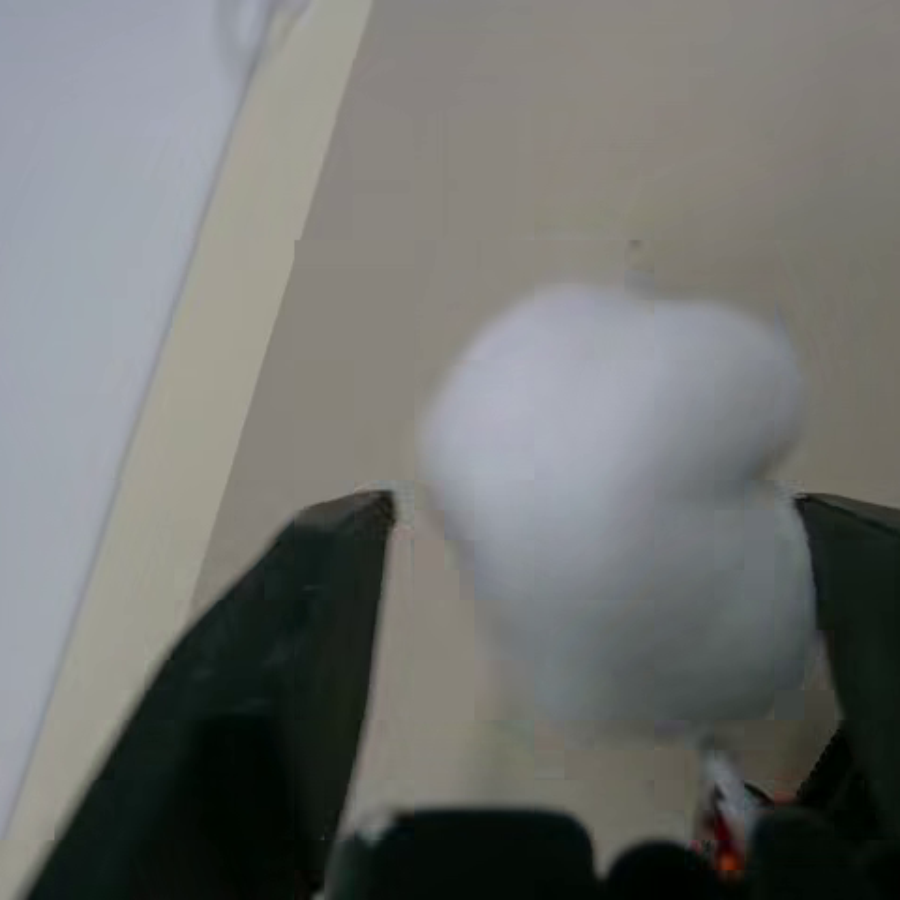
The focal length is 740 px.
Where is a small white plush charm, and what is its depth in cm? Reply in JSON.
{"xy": [602, 439], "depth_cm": 8.3}
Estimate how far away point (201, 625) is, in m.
0.07
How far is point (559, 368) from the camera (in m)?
0.09
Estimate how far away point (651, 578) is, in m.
0.08
